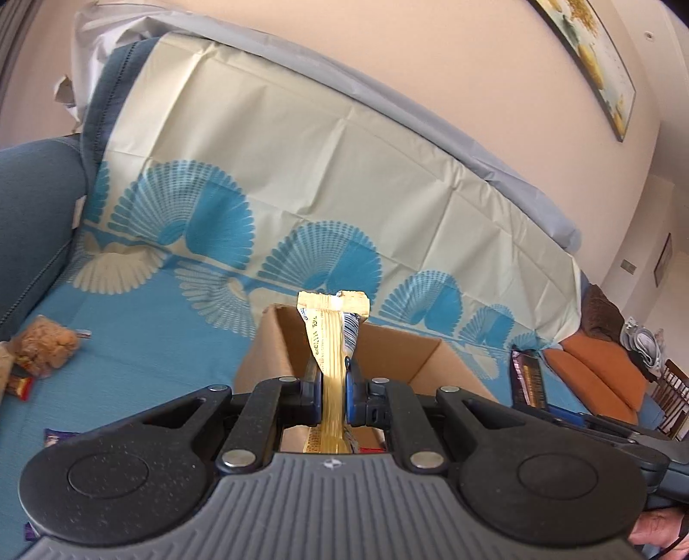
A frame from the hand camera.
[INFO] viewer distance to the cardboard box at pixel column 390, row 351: 44.5 centimeters
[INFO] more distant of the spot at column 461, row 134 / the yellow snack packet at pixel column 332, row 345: the spot at column 461, row 134
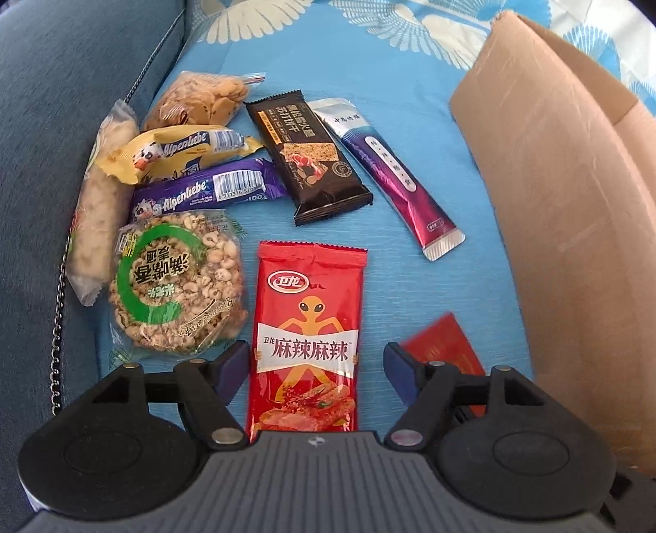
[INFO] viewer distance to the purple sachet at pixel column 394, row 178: 20.4 centimeters
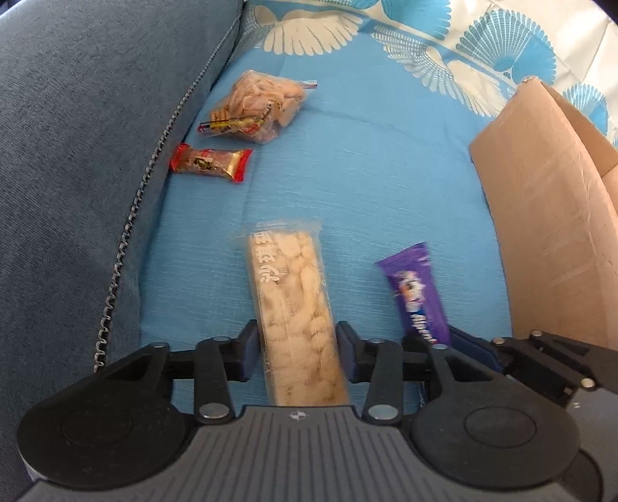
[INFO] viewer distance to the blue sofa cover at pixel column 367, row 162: 24.3 centimeters
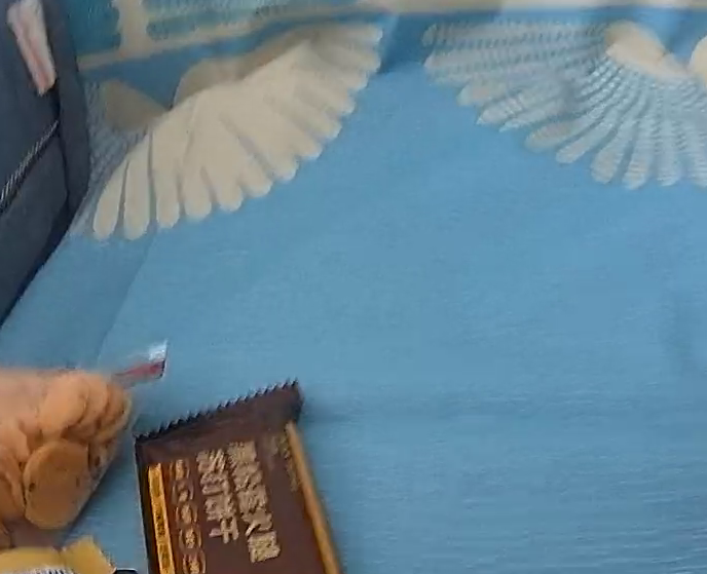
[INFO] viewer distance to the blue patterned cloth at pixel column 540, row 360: 23.7 centimeters
